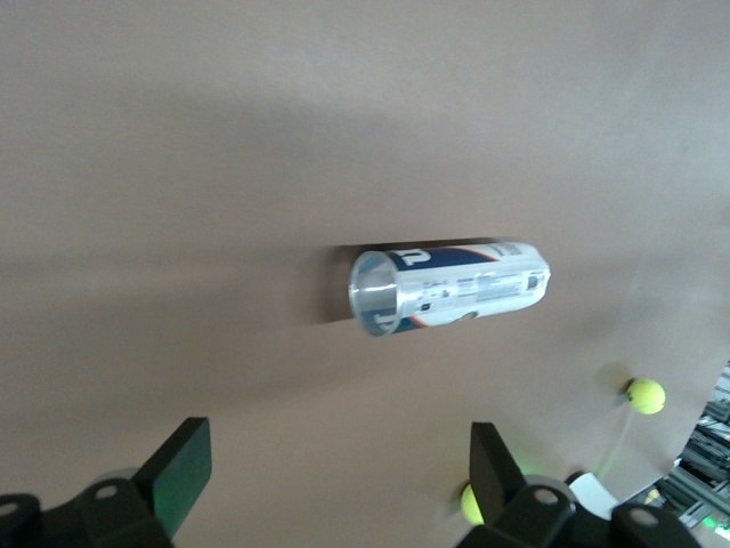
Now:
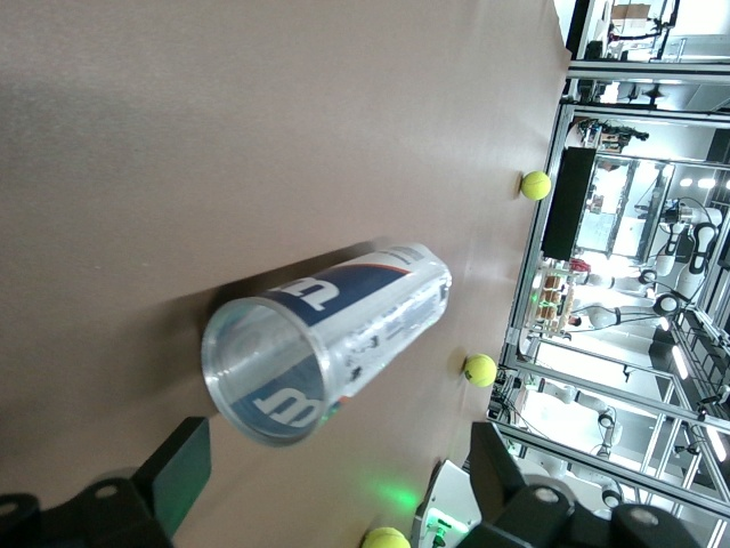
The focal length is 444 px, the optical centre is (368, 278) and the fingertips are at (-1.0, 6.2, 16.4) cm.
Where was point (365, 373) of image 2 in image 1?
[435, 311]
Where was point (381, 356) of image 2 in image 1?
[451, 305]
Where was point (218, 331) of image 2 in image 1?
[360, 268]
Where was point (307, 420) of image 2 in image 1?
[390, 326]
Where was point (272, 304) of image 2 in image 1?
[384, 256]
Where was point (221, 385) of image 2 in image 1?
[356, 295]
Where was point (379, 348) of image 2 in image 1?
[449, 299]
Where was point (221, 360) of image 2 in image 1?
[359, 284]
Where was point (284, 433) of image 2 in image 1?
[378, 331]
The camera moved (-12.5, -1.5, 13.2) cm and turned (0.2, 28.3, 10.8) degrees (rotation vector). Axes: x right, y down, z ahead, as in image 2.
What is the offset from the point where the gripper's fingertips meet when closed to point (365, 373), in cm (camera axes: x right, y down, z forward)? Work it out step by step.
In image 1: (435, 311)
Lens distortion: small
With the camera's turn undone = (435, 311) rotated by (-0.2, -28.3, -10.8) degrees = (216, 322)
Parallax in x = 216 - 365 = -149 px
Pixels from centre = 216 - 368 = -152 px
Depth = (focal length × move right - pixels from centre × move ahead) / parallax = (444 × (-12.5) - (-152) × 13.2) / (-149) = (-5550 - (-2006.4)) / (-149) = -3543.6 / (-149) = 23.8 cm
Right of the camera = (x - centre x) × depth / focal length = (365 - 368) × 23.8 / 444 = -0.2 cm
Down from the camera = (y - centre y) × depth / focal length = (373 - 278) × 23.8 / 444 = 5.1 cm
Offset = (right, down, depth) - fingertips = (-0.2, 5.1, 23.8) - (-1.0, 6.2, 16.4) = (0.8, -1.1, 7.4) cm
Would the fingertips close on that exact spot? no
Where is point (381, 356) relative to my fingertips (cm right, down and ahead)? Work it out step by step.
In image 1: (451, 305)
Lens distortion: small
With the camera's turn undone = (451, 305) rotated by (-0.2, -28.3, -10.8) degrees = (232, 312)
Parallax in x = 232 - 381 = -149 px
Pixels from centre = 232 - 368 = -136 px
Depth = (focal length × move right - pixels from centre × move ahead) / parallax = (444 × (-12.5) - (-136) × 13.2) / (-149) = (-5550 - (-1795.2)) / (-149) = -3754.8 / (-149) = 25.2 cm
Right of the camera = (x - centre x) × depth / focal length = (381 - 368) × 25.2 / 444 = 0.7 cm
Down from the camera = (y - centre y) × depth / focal length = (356 - 278) × 25.2 / 444 = 4.4 cm
Offset = (right, down, depth) - fingertips = (0.7, 4.4, 25.2) - (-1.0, 6.2, 16.4) = (1.7, -1.8, 8.8) cm
Would the fingertips close on that exact spot? no
